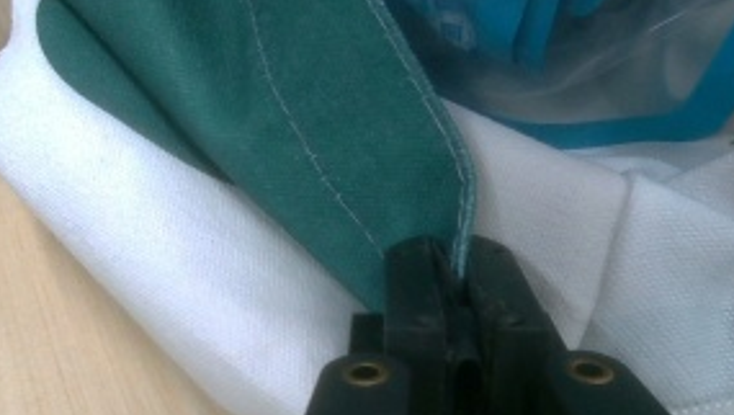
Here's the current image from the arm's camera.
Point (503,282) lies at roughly 3.5 in from the camera.
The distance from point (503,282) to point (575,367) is 0.8 in.
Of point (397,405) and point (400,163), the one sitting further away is point (400,163).
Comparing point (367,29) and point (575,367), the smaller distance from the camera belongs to point (575,367).
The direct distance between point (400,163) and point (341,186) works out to 0.6 in.
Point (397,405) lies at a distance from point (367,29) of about 3.3 in.
